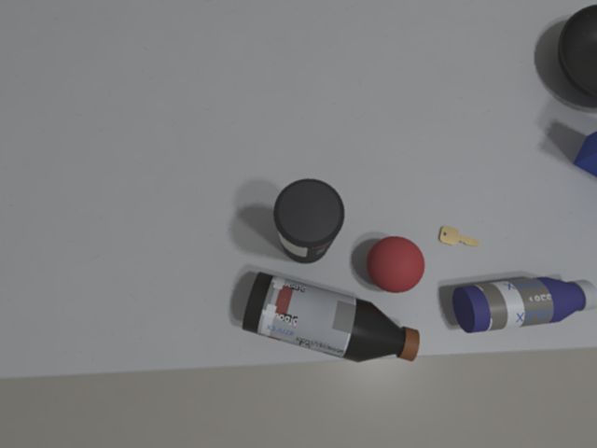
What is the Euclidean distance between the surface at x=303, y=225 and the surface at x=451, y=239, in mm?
209
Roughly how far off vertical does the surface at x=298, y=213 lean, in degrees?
90
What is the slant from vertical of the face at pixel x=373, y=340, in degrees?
62
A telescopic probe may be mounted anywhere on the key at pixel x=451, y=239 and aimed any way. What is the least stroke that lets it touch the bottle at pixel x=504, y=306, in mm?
43
